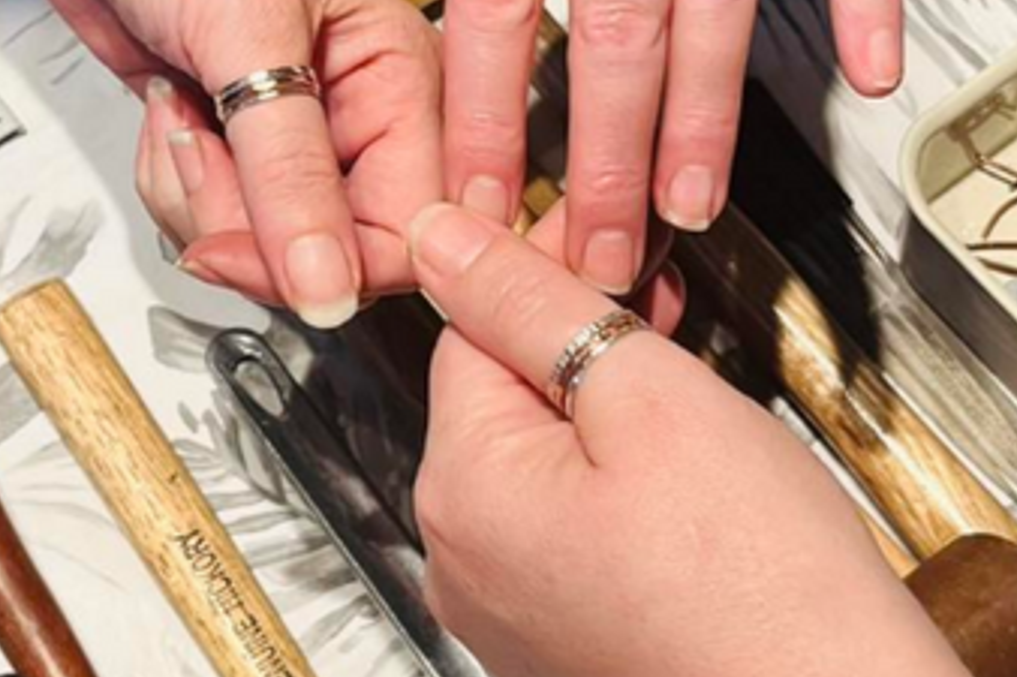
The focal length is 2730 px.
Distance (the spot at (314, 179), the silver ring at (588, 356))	2.5 inches
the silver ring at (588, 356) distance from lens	19.7 inches
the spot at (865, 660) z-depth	18.2 inches
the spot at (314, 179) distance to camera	20.5 inches
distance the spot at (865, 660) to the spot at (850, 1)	6.0 inches
